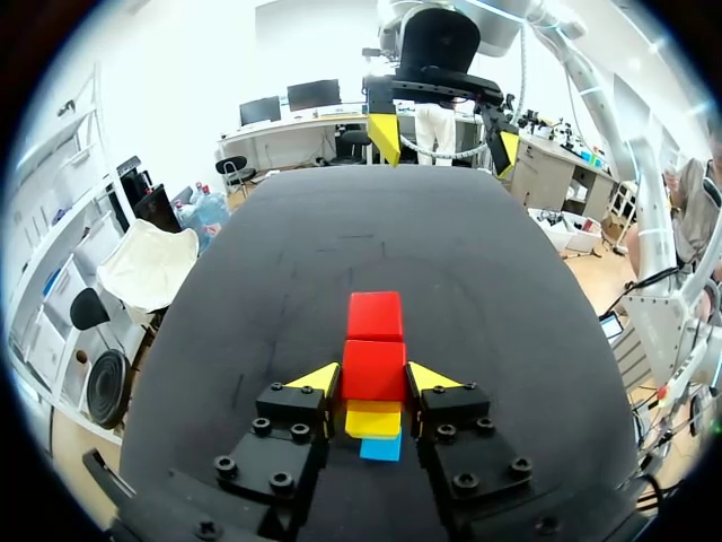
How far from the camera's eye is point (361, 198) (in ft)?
1.600

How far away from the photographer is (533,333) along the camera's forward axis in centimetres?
24.4

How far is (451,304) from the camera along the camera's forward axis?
0.935 feet

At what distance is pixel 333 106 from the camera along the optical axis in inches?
89.62

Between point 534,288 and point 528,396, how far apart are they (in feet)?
0.562

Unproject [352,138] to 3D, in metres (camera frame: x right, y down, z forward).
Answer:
(-0.177, -1.250, 1.897)

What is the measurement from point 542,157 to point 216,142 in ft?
10.727

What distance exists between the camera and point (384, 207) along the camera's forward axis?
1.506 feet

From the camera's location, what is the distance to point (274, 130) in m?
1.978

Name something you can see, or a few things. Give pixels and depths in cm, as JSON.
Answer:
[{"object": "red cube", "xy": [373, 368], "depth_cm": 10.4}]

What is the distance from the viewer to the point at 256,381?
0.215 meters

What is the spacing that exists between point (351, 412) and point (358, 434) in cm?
1.4

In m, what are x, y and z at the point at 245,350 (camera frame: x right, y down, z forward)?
(-0.148, 0.087, 0.241)

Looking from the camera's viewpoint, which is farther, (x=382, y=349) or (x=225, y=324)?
(x=225, y=324)

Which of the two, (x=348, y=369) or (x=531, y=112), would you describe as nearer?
(x=348, y=369)

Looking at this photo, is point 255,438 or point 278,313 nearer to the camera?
point 255,438

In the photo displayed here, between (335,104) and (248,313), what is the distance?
288.0 cm

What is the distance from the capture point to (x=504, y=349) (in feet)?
0.766
